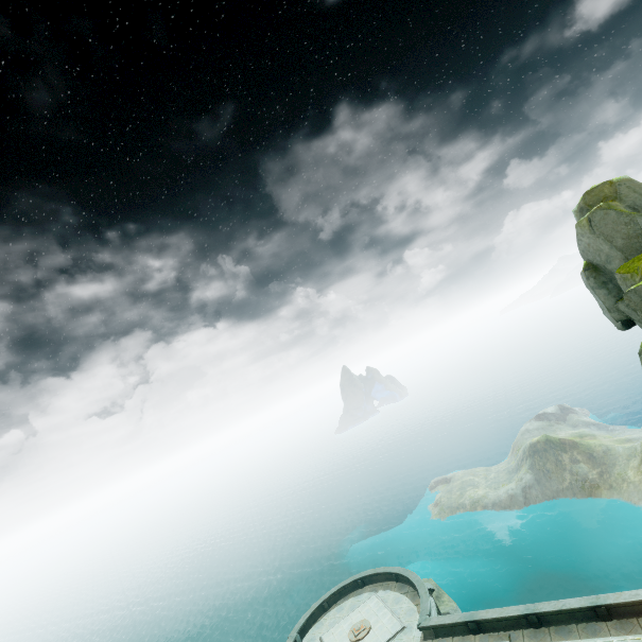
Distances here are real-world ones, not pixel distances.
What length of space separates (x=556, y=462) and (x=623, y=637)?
3801 cm

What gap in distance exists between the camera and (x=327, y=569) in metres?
70.1

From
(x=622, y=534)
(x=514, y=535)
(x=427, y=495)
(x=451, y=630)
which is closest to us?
(x=451, y=630)

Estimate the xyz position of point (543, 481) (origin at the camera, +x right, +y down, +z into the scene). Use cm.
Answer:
(3334, 2394, 5038)

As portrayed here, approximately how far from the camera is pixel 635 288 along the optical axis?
35.2ft

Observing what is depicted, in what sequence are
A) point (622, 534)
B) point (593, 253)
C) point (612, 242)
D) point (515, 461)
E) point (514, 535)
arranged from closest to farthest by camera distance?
point (612, 242), point (593, 253), point (622, 534), point (514, 535), point (515, 461)

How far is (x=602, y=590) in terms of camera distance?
36593 mm

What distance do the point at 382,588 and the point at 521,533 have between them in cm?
2956

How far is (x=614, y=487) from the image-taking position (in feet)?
143

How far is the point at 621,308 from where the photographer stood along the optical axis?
1435cm

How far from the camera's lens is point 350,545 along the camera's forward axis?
72.2m

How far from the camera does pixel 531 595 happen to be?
1614 inches

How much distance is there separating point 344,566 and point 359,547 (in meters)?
5.46

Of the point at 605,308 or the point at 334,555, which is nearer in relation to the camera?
the point at 605,308

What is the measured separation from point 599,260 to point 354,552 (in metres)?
69.5

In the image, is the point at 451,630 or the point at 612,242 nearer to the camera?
the point at 612,242

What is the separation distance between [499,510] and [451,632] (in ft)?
119

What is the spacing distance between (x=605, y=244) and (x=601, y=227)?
28.6 inches

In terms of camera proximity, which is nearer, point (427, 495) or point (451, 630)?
point (451, 630)

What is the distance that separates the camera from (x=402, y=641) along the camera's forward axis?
23825 mm

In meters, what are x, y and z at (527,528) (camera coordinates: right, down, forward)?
(29.25, 29.34, 47.64)

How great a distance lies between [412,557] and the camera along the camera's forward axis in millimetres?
55330

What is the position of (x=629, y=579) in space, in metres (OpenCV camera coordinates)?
(32.68, 27.37, 35.59)
